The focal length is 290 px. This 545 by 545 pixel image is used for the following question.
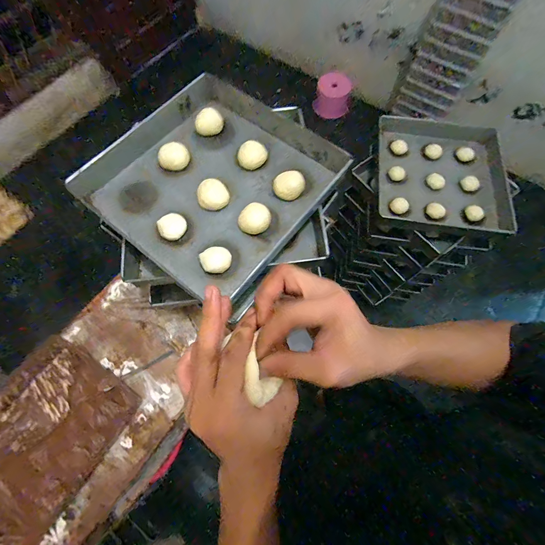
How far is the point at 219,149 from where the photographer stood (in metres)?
0.662

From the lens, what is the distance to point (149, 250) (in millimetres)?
565

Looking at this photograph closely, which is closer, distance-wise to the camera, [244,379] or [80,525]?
[244,379]

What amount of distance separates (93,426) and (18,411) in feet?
0.677

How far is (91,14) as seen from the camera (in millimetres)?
900

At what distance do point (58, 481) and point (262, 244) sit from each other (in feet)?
2.225

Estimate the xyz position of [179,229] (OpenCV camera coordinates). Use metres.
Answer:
(-0.185, -0.087, 0.570)

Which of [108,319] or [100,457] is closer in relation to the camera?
[100,457]

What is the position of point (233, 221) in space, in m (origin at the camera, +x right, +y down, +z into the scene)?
(-0.081, -0.107, 0.595)

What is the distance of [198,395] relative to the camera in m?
0.220

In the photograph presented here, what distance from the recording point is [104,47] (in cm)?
96.3

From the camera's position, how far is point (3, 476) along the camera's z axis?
2.065ft

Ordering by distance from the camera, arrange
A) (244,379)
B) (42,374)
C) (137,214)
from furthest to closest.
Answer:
(42,374), (137,214), (244,379)

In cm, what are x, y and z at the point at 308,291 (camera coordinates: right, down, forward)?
(3.2, 1.6, 25.0)

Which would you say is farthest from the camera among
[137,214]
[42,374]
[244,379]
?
[42,374]

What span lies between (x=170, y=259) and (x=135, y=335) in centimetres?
32.3

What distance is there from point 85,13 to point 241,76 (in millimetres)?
664

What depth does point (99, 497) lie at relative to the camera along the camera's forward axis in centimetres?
64.4

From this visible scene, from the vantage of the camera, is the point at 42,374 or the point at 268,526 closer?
the point at 268,526

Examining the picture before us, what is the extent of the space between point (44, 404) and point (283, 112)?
898mm

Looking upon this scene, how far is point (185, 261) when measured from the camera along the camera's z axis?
569 millimetres

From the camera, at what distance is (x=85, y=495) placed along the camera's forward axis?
25.10 inches
